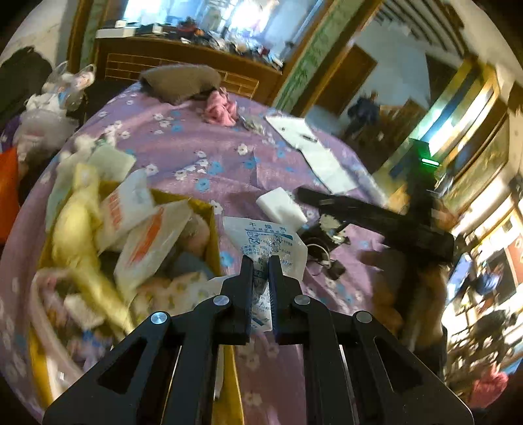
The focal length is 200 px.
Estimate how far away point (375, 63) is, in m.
3.080
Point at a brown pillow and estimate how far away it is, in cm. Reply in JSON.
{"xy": [183, 82], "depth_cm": 41.1}
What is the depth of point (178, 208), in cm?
17.9
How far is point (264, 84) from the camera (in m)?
1.023
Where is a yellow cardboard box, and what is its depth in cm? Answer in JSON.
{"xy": [214, 235], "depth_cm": 22.1}
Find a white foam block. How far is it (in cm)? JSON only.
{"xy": [281, 206], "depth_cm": 32.8}
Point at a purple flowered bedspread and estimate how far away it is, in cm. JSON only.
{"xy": [209, 154], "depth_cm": 36.3}
